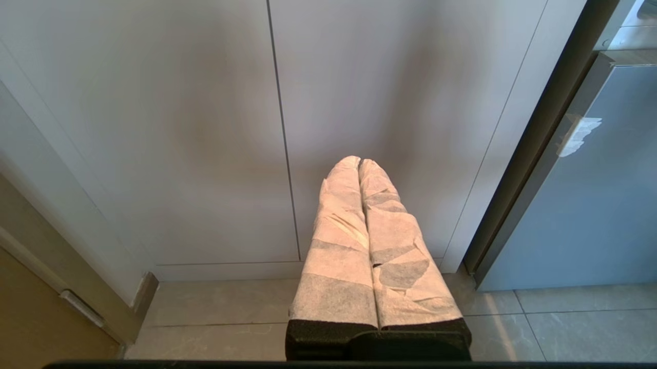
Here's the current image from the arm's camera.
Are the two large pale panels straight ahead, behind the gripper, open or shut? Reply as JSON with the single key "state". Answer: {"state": "shut"}
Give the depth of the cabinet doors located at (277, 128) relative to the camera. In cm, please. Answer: 72.9 centimetres or so.
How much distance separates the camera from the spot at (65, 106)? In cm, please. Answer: About 66.6 centimetres.
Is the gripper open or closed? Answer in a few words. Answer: Closed
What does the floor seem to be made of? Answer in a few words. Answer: Grey tiles
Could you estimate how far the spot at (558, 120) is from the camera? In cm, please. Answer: Its depth is about 70.2 centimetres.
